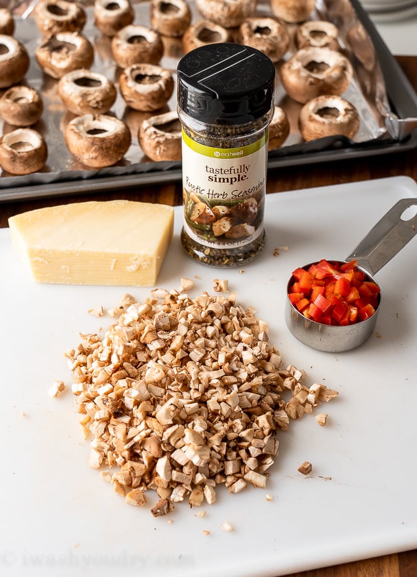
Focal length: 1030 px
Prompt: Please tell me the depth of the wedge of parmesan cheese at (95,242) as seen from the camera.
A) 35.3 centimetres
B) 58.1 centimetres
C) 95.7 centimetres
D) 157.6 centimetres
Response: B

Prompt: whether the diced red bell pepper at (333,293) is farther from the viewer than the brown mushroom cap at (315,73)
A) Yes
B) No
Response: B

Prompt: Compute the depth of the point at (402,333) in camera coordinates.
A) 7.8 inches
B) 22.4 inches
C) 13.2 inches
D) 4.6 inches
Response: B

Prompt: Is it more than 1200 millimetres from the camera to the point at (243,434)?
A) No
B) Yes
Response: A

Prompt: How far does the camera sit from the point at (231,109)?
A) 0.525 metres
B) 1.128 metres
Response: A

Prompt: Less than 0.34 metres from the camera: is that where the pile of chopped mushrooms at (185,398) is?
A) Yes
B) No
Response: B

